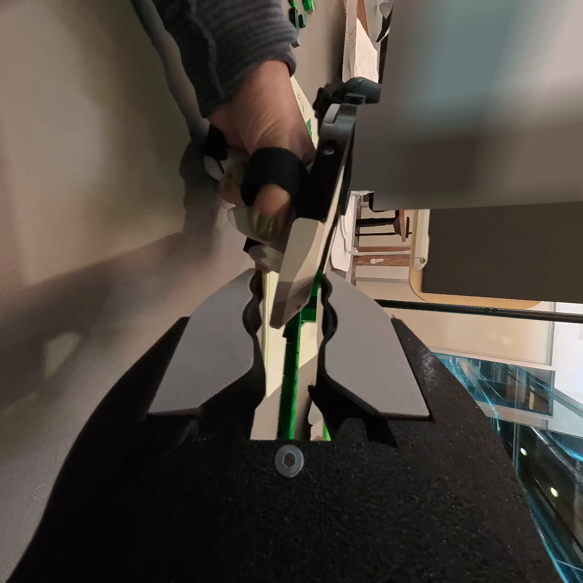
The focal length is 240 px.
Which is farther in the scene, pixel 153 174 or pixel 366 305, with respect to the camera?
pixel 153 174

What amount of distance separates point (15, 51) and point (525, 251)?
632 millimetres

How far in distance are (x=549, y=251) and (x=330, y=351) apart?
57.6 cm

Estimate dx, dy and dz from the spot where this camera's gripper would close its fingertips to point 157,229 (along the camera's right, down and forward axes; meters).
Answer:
(-0.087, -0.031, 0.014)

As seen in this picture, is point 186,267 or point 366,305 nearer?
point 366,305

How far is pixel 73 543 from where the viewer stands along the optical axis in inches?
1.55

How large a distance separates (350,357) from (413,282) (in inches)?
17.81

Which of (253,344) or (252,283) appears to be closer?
(253,344)

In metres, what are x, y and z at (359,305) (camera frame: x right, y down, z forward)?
(0.028, 0.006, 0.100)

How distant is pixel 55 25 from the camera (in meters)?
0.11

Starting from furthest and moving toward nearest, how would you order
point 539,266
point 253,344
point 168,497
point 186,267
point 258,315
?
point 539,266 → point 186,267 → point 258,315 → point 253,344 → point 168,497

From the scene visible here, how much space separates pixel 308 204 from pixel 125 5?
0.15m

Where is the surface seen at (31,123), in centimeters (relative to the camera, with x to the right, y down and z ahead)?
(-11.0, -7.1, 10.4)

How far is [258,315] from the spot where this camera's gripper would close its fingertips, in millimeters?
46

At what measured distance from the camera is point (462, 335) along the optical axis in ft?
10.95

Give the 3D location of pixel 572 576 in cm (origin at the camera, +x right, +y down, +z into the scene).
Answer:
(333.6, 338.7, 290.7)

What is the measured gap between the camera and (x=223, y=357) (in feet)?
0.25

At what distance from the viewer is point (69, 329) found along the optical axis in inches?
4.73

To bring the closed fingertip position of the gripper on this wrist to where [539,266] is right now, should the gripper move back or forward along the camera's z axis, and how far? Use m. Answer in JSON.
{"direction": "forward", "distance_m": 0.293}

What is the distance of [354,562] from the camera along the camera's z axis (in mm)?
38

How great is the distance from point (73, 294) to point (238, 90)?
0.463ft

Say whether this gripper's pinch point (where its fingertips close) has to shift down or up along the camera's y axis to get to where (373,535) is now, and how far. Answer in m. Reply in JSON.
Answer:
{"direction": "down", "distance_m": 0.050}

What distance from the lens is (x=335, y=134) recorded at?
121mm

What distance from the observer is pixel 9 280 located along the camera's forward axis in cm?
10.1

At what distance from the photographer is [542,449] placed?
3568 millimetres

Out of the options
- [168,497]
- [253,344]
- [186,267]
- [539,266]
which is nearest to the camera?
[168,497]

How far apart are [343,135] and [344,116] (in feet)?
0.06
